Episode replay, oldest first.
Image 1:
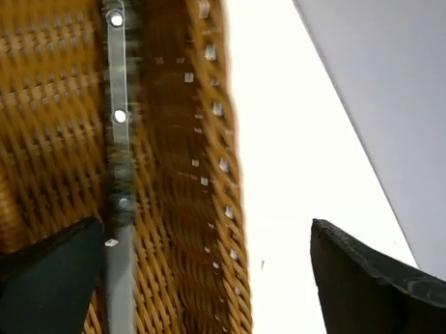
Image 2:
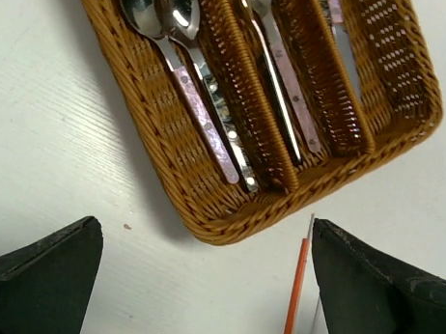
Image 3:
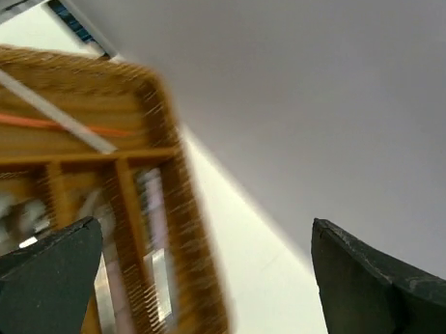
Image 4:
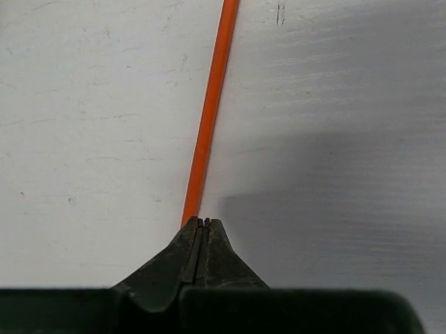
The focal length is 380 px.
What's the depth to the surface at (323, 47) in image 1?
The distance from the camera to the surface at (323, 47) in image 1 is 32 centimetres.

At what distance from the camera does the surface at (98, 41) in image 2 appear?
Seen from the camera, the surface at (98, 41) in image 2 lies at a depth of 33 centimetres.

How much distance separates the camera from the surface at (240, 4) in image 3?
The surface at (240, 4) in image 3 sits 47 centimetres from the camera.

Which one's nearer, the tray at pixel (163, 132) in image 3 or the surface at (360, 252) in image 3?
Comparing the tray at pixel (163, 132) in image 3 with the surface at (360, 252) in image 3, the nearer to the camera is the surface at (360, 252) in image 3.

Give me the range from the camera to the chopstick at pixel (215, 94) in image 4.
The picture puts the chopstick at pixel (215, 94) in image 4 at a depth of 14 centimetres.

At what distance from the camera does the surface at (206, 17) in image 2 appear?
The distance from the camera to the surface at (206, 17) in image 2 is 35 centimetres.

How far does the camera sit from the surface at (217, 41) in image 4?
The distance between the camera and the surface at (217, 41) in image 4 comes out to 14 centimetres.

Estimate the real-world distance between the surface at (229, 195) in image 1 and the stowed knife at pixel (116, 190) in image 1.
The direct distance between the surface at (229, 195) in image 1 and the stowed knife at pixel (116, 190) in image 1 works out to 6 centimetres.

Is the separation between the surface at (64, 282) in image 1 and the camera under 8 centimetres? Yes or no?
no

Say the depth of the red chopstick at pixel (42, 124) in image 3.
Seen from the camera, the red chopstick at pixel (42, 124) in image 3 lies at a depth of 46 centimetres.

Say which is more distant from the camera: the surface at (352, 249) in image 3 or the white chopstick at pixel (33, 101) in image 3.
From the camera's viewpoint, the farther of the surface at (352, 249) in image 3 and the white chopstick at pixel (33, 101) in image 3 is the white chopstick at pixel (33, 101) in image 3.

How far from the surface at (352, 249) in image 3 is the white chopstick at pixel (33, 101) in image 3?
Straight-line distance, the white chopstick at pixel (33, 101) in image 3 to the surface at (352, 249) in image 3: 45 centimetres.

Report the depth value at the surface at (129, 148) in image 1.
The surface at (129, 148) in image 1 has a depth from the camera of 21 centimetres.

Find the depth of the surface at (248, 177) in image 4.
The surface at (248, 177) in image 4 appears at a camera distance of 16 centimetres.

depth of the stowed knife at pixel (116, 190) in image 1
The stowed knife at pixel (116, 190) in image 1 is at a depth of 20 centimetres.

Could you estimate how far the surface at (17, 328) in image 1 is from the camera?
The picture puts the surface at (17, 328) in image 1 at a depth of 9 centimetres.

